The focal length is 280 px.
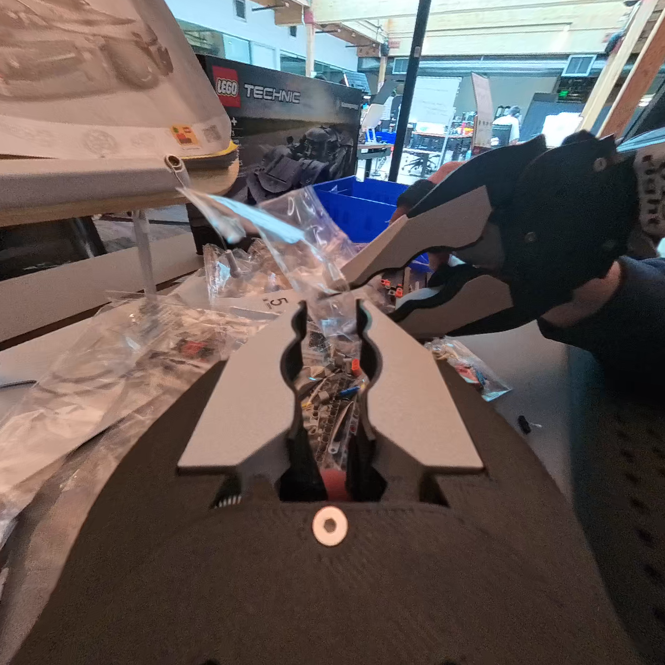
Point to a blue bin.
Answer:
(360,204)

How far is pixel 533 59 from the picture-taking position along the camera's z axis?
4.66 m

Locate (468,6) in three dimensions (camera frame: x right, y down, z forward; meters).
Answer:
(2.104, -5.053, 4.318)

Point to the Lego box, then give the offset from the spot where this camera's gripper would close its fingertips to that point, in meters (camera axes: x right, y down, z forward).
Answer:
[287, 118], offset (-0.075, -0.341, 0.314)

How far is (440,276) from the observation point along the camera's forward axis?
184 mm

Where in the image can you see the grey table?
(521, 367)

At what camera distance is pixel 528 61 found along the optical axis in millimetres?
4697

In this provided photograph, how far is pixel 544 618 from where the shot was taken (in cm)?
4.0

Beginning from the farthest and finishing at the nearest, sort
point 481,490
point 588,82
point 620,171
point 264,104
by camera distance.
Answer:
point 588,82 → point 264,104 → point 620,171 → point 481,490

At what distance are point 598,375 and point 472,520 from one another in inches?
13.50

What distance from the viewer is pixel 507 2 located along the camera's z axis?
414.9cm

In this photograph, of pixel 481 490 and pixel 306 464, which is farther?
pixel 306 464

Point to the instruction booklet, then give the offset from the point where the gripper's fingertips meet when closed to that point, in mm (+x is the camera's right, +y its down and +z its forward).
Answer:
(90,89), offset (-165, -151, 39)

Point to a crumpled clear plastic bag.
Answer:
[287,234]

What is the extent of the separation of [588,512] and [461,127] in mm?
5279

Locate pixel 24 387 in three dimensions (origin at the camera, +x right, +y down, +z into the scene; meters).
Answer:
(-0.271, 0.048, 0.246)

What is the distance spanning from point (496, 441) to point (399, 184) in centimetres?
67.5

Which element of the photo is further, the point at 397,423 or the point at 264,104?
the point at 264,104

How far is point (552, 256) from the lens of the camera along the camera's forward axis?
0.15m

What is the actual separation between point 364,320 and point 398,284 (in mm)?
281

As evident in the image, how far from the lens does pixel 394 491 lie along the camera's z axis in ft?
0.19

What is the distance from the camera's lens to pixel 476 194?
141 millimetres
